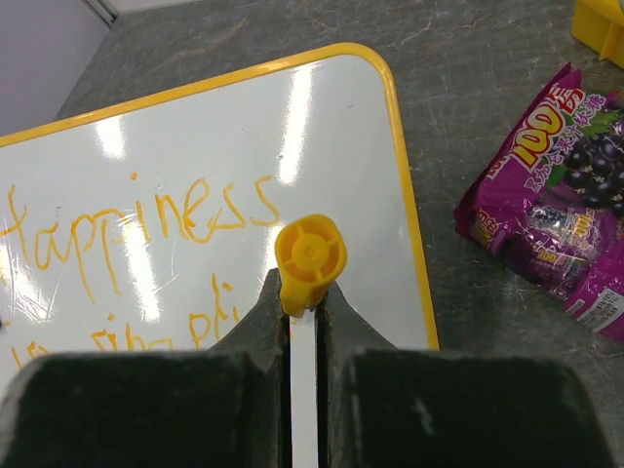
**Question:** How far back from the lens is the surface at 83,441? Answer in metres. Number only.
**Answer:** 0.030

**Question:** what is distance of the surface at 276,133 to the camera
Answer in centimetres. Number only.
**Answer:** 20.5

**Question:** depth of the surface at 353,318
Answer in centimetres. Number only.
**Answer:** 9.8

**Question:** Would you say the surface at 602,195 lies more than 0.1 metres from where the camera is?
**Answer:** yep

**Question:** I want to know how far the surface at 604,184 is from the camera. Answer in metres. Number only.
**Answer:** 0.227

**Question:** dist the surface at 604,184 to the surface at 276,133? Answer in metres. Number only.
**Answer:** 0.198

